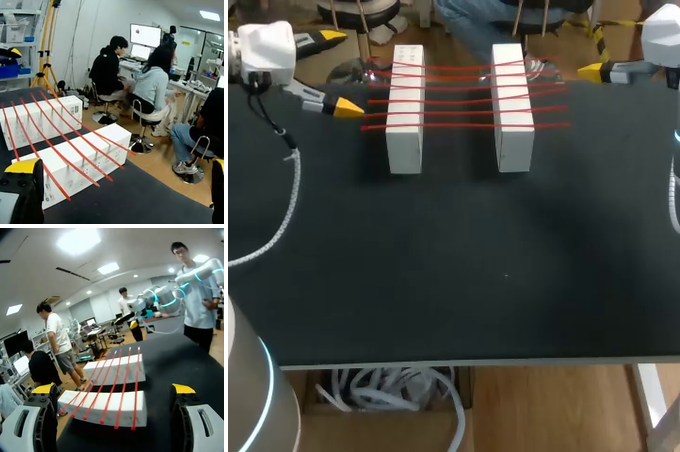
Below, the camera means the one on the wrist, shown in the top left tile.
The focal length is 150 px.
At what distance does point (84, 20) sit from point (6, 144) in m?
2.77

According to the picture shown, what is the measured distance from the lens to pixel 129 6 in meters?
2.93

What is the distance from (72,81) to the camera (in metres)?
2.88

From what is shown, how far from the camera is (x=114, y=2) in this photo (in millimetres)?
2630

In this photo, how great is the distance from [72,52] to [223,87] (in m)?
2.57

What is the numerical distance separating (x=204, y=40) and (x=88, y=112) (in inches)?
187.73

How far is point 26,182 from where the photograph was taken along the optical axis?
0.07m

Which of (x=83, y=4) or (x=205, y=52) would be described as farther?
(x=205, y=52)

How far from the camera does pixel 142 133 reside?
1.70m

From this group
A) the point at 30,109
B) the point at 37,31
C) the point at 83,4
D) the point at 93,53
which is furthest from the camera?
the point at 93,53

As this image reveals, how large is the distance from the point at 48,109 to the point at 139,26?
238.6 centimetres

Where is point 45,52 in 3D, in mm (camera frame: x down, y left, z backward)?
(-903, 1091, -2091)

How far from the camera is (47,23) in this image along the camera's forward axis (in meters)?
1.49

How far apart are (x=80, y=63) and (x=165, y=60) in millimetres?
2028

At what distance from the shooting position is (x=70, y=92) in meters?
2.13

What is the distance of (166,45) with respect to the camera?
1.22 metres

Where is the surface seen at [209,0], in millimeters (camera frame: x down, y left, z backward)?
(-2513, -2180, -2168)

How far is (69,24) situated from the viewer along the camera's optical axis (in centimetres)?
229.3

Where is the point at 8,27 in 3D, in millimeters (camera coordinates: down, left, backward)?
(-914, 1234, -1219)

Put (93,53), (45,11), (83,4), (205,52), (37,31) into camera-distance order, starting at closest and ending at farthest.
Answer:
1. (45,11)
2. (37,31)
3. (83,4)
4. (93,53)
5. (205,52)

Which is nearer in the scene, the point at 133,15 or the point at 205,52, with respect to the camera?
the point at 133,15

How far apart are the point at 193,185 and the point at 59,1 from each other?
105.03 inches

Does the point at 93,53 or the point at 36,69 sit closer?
the point at 36,69
